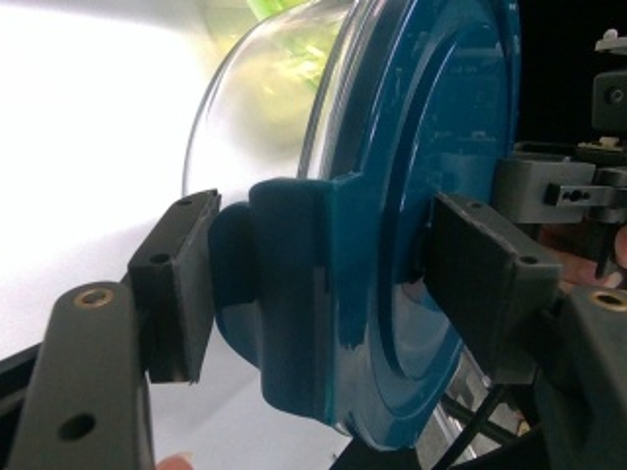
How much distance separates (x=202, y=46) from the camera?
0.258 metres

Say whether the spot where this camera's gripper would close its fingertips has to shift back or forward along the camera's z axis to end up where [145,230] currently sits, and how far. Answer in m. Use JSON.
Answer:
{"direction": "forward", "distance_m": 0.069}

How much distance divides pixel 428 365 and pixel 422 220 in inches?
2.57

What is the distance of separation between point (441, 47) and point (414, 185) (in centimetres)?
3.4

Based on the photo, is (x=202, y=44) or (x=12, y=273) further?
(x=202, y=44)

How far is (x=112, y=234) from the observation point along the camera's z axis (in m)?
0.169

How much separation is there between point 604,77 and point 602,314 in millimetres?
198

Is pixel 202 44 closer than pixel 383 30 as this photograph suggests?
No

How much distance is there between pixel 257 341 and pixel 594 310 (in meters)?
0.069

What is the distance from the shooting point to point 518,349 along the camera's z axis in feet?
0.276

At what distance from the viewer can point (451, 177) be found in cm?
13.5

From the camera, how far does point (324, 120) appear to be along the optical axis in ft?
0.303

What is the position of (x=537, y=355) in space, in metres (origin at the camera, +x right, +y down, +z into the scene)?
(0.041, 0.022, 0.079)

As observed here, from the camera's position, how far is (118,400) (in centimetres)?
5.3

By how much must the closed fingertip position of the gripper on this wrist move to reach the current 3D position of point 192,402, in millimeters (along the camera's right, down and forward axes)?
(-53, 64, 54)

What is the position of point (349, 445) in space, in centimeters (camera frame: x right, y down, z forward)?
(1.8, 10.7, 21.6)

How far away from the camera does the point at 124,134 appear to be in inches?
7.59

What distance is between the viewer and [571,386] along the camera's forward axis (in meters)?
0.070

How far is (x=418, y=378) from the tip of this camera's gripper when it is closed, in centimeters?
6.5

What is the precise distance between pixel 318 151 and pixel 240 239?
0.027m

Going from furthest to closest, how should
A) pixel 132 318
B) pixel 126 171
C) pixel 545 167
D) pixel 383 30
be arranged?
pixel 126 171, pixel 545 167, pixel 383 30, pixel 132 318

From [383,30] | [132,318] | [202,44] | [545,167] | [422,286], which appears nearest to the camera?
[132,318]

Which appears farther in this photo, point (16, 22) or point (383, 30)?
point (16, 22)

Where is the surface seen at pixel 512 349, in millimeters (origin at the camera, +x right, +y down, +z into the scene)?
(39, 22, 84)

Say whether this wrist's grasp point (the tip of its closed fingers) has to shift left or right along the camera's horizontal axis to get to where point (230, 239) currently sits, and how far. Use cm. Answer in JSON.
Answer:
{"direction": "left", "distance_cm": 2.5}

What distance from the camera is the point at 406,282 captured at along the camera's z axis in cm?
11.2

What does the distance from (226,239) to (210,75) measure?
189 millimetres
